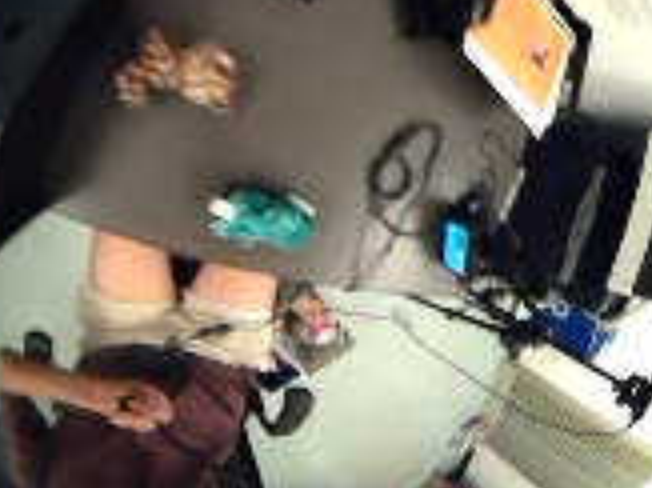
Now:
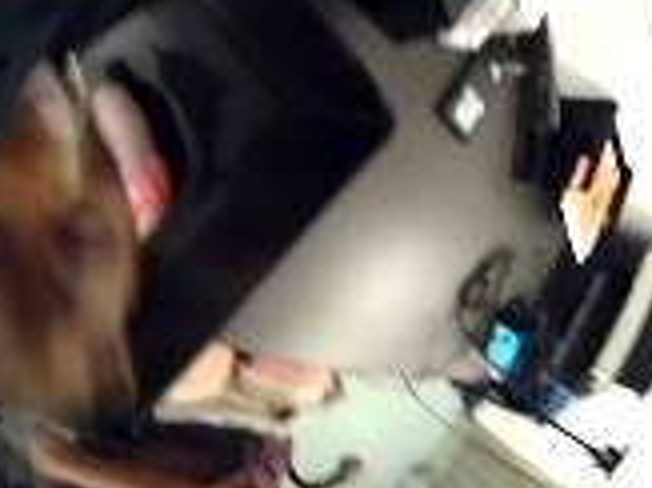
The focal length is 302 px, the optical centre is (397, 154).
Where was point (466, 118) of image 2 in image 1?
out of view
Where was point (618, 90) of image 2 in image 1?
out of view
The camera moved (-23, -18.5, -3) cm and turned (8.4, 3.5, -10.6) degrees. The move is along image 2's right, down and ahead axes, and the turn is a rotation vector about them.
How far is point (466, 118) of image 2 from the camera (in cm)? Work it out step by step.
In image 1: out of view, so can't triangulate
Estimated depth ≈ 46.2 cm
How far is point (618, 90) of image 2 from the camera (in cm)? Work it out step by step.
In image 1: out of view, so can't triangulate
Estimated depth ≈ 55.8 cm
